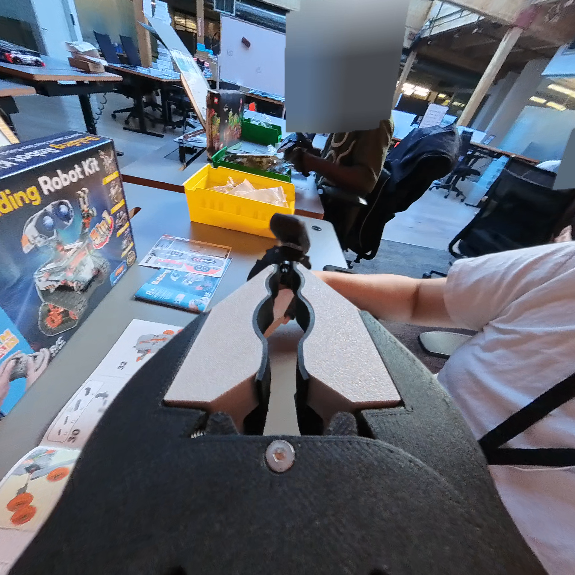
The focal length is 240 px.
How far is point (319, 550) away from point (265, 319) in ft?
0.234

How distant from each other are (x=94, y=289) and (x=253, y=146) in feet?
4.726

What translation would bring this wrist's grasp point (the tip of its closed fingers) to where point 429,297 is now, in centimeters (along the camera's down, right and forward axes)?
(3.4, 26.8, 30.1)

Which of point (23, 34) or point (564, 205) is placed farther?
point (23, 34)

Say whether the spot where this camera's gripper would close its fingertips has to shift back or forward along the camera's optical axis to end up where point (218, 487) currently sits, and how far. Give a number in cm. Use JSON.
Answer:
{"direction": "back", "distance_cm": 10.7}

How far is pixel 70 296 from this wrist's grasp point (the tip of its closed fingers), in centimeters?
34.9

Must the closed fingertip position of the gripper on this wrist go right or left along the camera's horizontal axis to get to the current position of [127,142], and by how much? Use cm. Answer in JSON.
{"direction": "left", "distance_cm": 220.3}

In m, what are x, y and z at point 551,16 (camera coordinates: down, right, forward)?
(-4.561, 4.435, 4.057)

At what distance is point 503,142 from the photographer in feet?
15.721

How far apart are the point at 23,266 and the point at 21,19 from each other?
21.835 feet

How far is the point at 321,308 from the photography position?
0.097m

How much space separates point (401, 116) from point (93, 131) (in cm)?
414.9

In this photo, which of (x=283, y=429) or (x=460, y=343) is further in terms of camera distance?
(x=460, y=343)

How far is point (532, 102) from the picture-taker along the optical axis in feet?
15.135

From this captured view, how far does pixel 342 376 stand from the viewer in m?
0.070

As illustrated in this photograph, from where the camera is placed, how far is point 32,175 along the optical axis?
0.251 m

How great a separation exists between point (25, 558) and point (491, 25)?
7701mm

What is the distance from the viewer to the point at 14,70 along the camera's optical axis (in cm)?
155.6

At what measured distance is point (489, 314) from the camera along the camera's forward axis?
1.192 feet

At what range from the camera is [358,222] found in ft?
4.409

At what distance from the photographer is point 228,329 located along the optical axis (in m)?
0.087

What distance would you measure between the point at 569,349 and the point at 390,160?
144.5cm

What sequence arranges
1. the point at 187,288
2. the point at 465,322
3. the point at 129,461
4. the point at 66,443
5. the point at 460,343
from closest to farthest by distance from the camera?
the point at 129,461
the point at 66,443
the point at 465,322
the point at 187,288
the point at 460,343

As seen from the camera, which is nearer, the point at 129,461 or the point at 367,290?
the point at 129,461

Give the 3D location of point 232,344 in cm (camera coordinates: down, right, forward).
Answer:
(1.9, -1.9, 8.1)

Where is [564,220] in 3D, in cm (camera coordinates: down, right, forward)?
(-34.2, 141.8, 123.4)

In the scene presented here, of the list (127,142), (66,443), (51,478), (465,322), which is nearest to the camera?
(51,478)
